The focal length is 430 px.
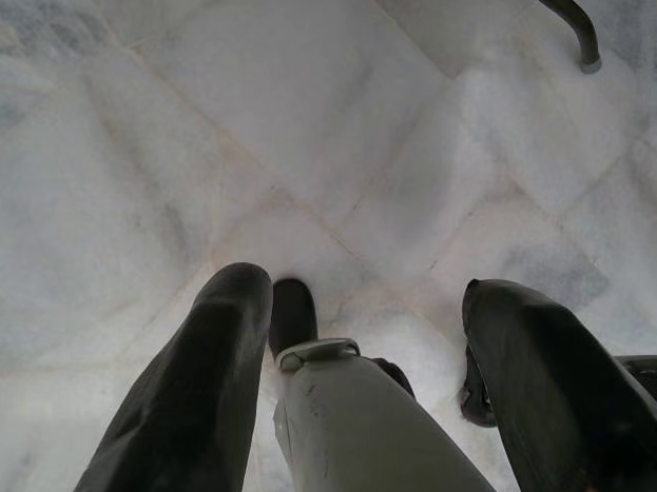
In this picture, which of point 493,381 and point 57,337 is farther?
point 57,337

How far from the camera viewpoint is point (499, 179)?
0.633 meters

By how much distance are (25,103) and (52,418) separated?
42.0cm

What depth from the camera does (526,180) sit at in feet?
2.091

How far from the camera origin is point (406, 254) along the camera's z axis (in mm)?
623

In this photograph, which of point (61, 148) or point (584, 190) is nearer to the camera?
point (61, 148)

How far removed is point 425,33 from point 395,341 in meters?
0.450

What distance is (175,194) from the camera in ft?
1.914

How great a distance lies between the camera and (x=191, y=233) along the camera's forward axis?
0.588 meters

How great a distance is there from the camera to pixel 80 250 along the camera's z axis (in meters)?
0.574

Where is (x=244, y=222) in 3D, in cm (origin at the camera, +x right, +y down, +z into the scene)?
(-11.7, -3.2, 59.5)

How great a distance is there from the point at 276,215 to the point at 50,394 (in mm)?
388

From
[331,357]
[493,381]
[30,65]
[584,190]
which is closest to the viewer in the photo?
[493,381]

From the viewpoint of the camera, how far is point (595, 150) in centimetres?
64.7

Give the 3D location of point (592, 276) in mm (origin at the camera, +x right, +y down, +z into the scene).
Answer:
(409, 48, 656)

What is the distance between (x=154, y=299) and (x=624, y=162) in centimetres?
73.1

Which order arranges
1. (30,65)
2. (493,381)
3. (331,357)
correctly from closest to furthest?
(493,381) < (331,357) < (30,65)

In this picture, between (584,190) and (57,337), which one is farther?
(584,190)

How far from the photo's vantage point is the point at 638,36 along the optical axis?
2.108 feet

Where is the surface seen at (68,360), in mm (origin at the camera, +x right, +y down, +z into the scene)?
(-351, 155, 575)

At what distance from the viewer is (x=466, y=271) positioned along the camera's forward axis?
2.080 feet

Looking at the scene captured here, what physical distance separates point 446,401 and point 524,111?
1.481ft

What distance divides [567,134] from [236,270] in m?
0.673
